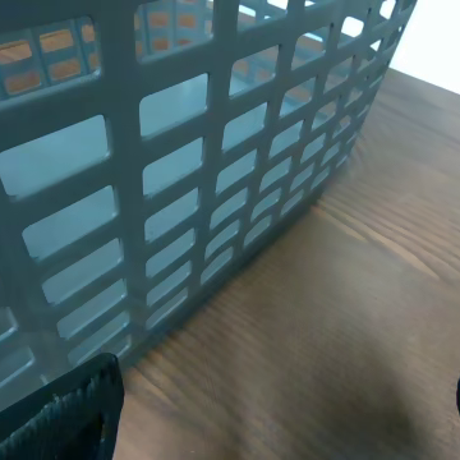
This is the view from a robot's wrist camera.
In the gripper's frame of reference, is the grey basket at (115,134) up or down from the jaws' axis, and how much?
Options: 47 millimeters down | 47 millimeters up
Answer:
47 millimeters up
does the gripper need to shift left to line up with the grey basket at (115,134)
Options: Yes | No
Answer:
Yes
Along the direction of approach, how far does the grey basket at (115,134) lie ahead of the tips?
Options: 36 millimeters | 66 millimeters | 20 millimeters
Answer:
36 millimeters
